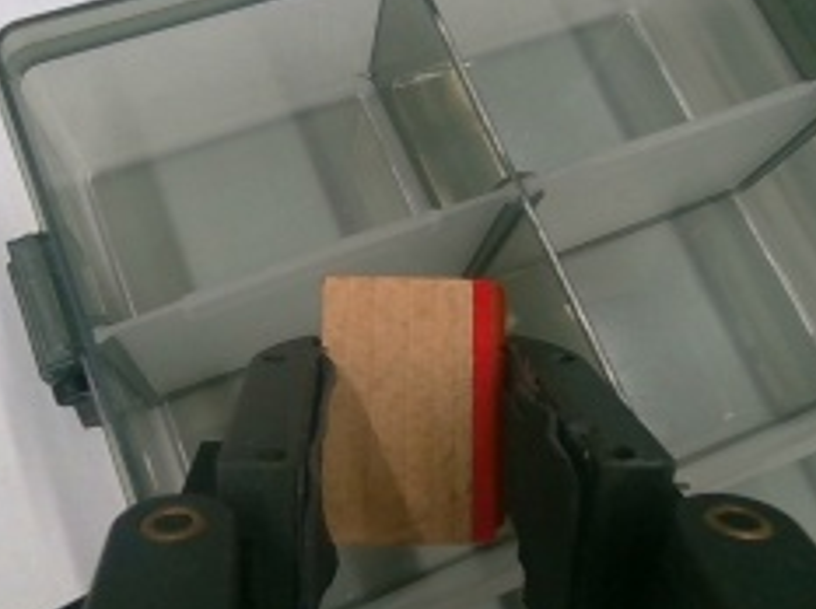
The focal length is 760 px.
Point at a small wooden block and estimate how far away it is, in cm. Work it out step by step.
Location: (415, 327)
Edges: (413, 278), (413, 544)
Size in the image = 544 - 278 = 266 px
Physical size ≈ 3.1 cm
Distance = focal length * physical size / size in the image = 760 * 3.1 / 266 = 8.9 cm
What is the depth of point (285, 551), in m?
0.069
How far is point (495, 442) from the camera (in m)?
0.087
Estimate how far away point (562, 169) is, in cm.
11.0
